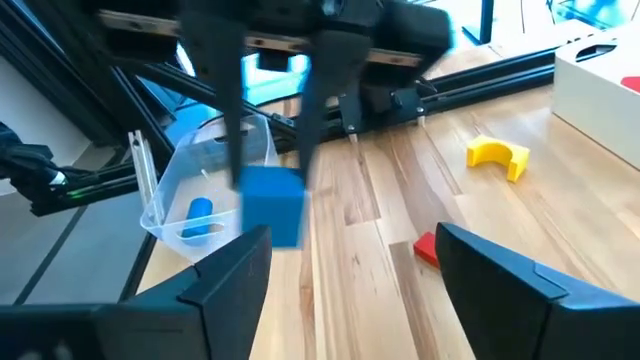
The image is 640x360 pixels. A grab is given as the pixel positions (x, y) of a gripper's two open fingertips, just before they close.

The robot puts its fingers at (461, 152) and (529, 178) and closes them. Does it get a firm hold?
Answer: Yes

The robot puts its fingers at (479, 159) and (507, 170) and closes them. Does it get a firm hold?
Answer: No

